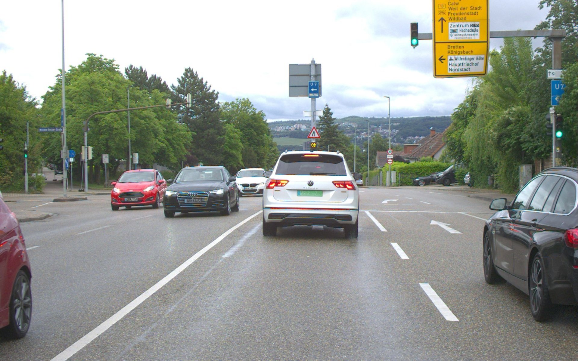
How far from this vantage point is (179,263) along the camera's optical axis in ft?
50.4

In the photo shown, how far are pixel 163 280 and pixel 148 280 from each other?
20 cm

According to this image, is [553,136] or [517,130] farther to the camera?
[517,130]

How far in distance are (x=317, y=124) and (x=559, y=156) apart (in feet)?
69.0

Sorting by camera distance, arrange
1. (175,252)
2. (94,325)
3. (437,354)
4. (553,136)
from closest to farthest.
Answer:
(437,354) → (94,325) → (175,252) → (553,136)

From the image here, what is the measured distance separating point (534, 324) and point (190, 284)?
14.6ft

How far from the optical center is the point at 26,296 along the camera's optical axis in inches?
343

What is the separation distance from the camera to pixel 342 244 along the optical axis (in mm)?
18243

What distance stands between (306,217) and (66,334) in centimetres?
982

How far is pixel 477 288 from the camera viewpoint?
12.5 metres

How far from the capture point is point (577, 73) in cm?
3501

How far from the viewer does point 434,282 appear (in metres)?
12.9

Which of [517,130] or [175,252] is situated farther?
[517,130]

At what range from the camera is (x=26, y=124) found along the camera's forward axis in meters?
63.6

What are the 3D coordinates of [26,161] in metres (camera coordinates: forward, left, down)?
(63.93, 16.12, -0.94)

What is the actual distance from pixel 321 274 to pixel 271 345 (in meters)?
5.02

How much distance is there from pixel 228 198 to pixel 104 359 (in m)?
20.7

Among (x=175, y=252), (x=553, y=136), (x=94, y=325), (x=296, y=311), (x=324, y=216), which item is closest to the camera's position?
(x=94, y=325)

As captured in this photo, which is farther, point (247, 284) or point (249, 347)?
point (247, 284)

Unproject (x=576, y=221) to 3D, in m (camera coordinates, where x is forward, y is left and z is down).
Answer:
(9.10, -2.55, 0.39)

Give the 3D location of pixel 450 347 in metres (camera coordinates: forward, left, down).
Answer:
(8.57, -1.36, 1.41)

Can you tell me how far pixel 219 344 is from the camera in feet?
28.1

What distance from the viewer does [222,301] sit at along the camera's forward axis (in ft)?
36.5
